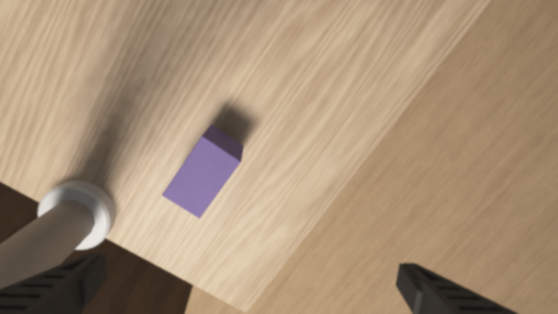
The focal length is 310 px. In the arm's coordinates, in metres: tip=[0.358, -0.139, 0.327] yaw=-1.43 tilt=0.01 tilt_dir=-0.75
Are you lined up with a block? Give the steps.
Block: at (204, 171)
Spot straight below the gripper: (256, 122)
Offset right in the image ≈ -0.054 m
Offset up in the image ≈ -0.043 m
Image right, in the arm's axes = (cos(yaw), sin(yaw)) = (cos(-1.43), sin(-1.43)) = (0.140, -0.990)
Image up, in the arm's axes = (-sin(yaw), cos(yaw)) = (0.990, 0.140)
Move = offset right × image right + offset up × image up = -0.054 × (0.140, -0.990) + (-0.043) × (0.990, 0.140) = (-0.050, 0.047) m
Goal = tip + move = (0.358, -0.139) + (-0.050, 0.047) = (0.308, -0.092) m
Distance to move = √((-0.050)² + 0.047²) = 0.069 m
Lined up (within 0.02 m)? 0.069 ≥ 0.02, so no
